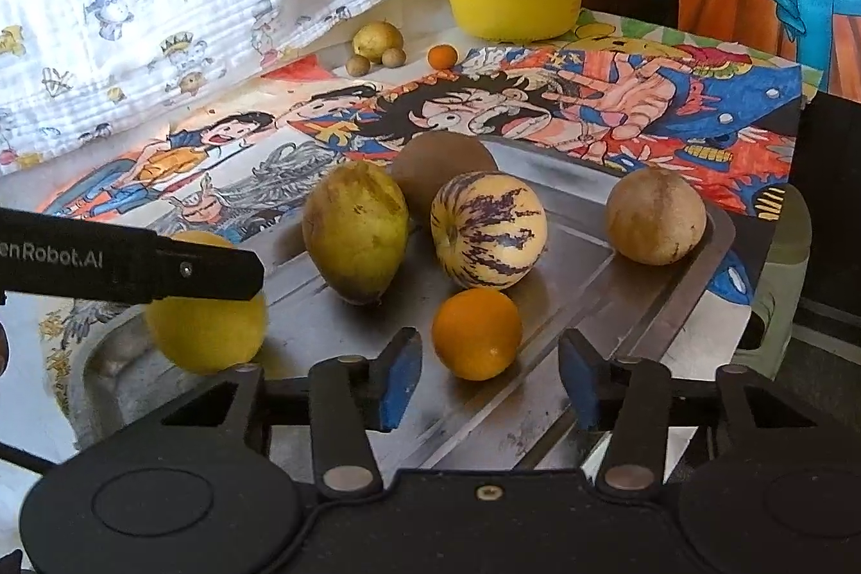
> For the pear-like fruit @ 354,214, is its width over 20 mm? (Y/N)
Y.
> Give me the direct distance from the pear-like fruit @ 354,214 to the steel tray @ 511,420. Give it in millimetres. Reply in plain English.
107 mm
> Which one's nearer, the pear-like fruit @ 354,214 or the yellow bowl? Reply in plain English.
The pear-like fruit is the nearer one.
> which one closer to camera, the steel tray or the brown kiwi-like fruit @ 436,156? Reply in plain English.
Looks like the steel tray.
